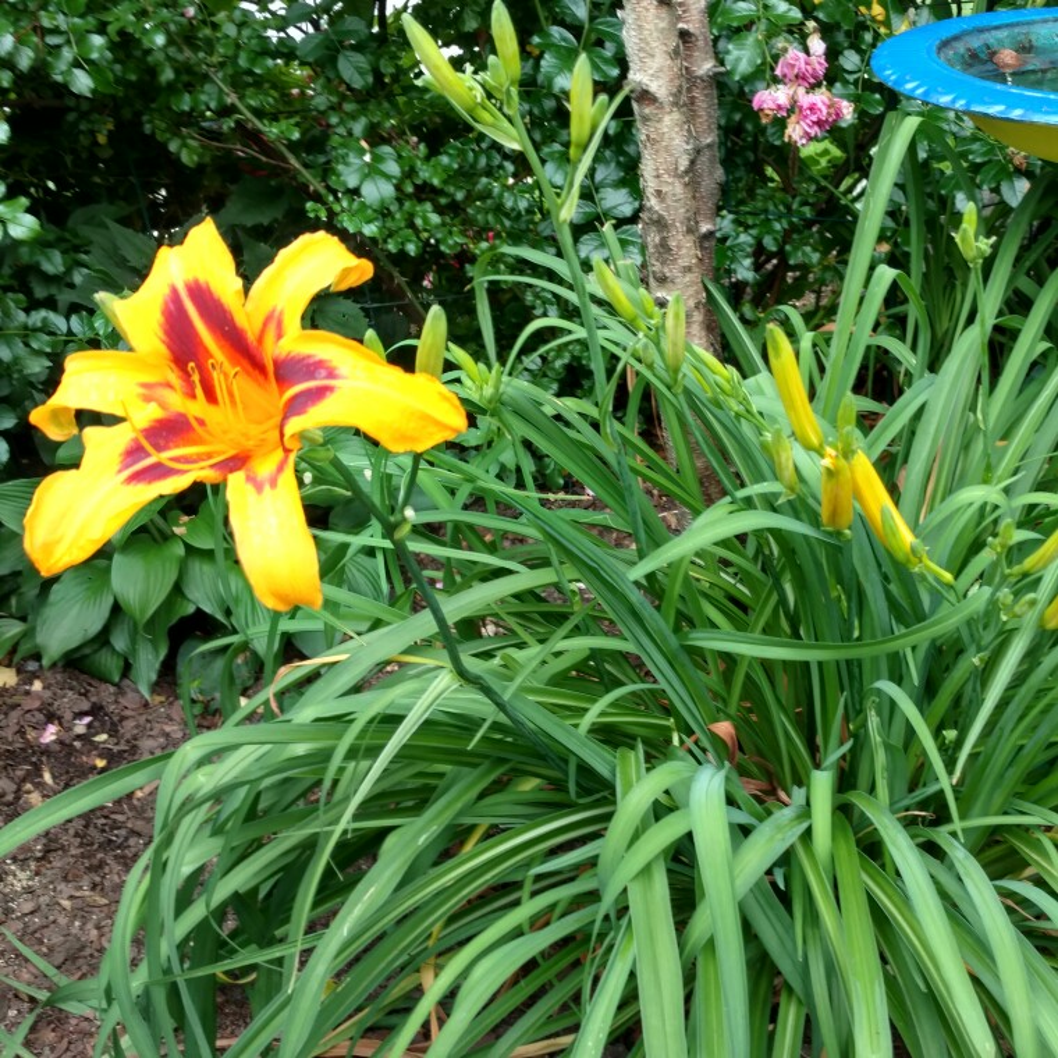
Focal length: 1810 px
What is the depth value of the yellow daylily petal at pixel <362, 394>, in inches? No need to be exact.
around 29 in
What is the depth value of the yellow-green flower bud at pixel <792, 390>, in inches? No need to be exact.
around 31 in
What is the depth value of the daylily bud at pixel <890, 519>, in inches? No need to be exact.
around 32 in
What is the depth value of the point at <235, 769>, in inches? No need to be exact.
around 35 in
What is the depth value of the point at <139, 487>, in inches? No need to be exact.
around 30 in
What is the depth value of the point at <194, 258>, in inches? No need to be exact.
around 32 in
